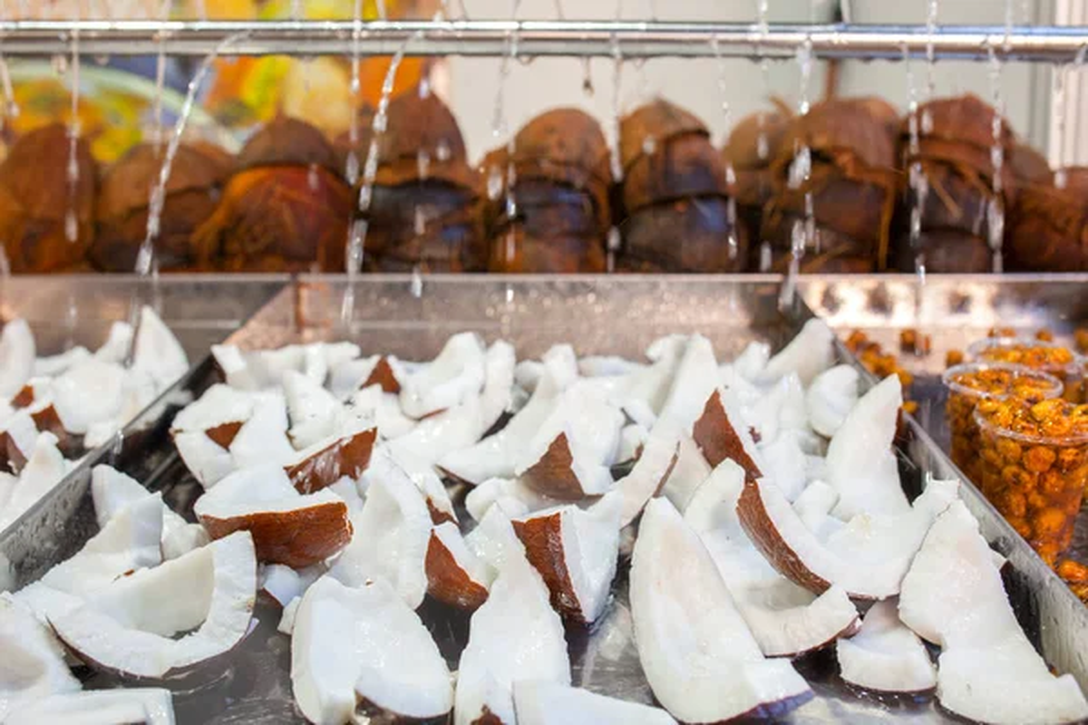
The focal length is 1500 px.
the coconut slice at pixel (845, 546) distance from viewpoint	0.72 m
sensor-to-plastic container at pixel (983, 390) distance	0.83 m
distance camera to the spot at (1012, 296)	1.10 m
distance camera to the brown coconut shell at pixel (280, 207)	1.19 m
depth to the spot at (281, 162)	1.20 m
camera depth of the spot at (646, 151)	1.21 m
